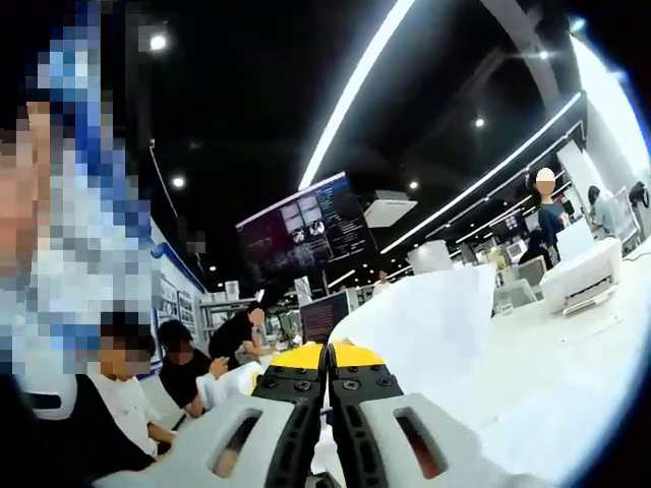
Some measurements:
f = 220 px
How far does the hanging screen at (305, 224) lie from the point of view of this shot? 2.9 feet
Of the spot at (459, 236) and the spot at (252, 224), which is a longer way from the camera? The spot at (459, 236)
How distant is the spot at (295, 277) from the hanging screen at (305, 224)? 0.8 feet
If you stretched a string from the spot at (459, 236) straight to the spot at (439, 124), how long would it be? 14.6 feet
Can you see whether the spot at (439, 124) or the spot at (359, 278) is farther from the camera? The spot at (359, 278)
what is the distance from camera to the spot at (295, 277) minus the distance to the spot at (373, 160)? -5.9 feet
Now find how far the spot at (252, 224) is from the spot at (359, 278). 15.1 feet
